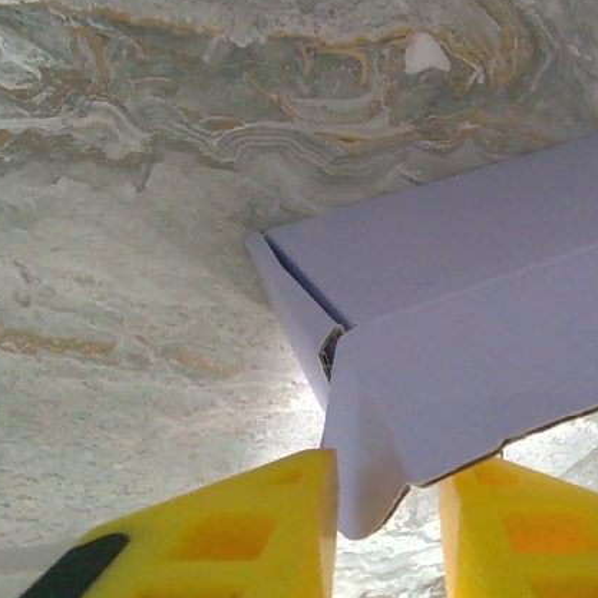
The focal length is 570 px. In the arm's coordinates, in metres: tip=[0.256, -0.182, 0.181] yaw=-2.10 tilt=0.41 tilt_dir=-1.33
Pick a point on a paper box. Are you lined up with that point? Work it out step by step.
Paper box: at (468, 310)
Where the gripper would land: (386, 479)
Error right in the image ≈ 0.022 m
Error up in the image ≈ 0.023 m
Image right, in the arm's axes = (cos(yaw), sin(yaw)) = (cos(-2.10), sin(-2.10)) = (-0.505, -0.863)
Image up, in the arm's axes = (-sin(yaw), cos(yaw)) = (0.863, -0.505)
Move = error right × image right + error up × image up = 0.022 × (-0.505, -0.863) + 0.023 × (0.863, -0.505) = (0.009, -0.031) m
Target = tip + move = (0.256, -0.182) + (0.009, -0.031) = (0.265, -0.213) m
Distance to move = √(0.009² + (-0.031)²) = 0.032 m
Lined up (within 0.02 m)? 0.032 ≥ 0.02, so no
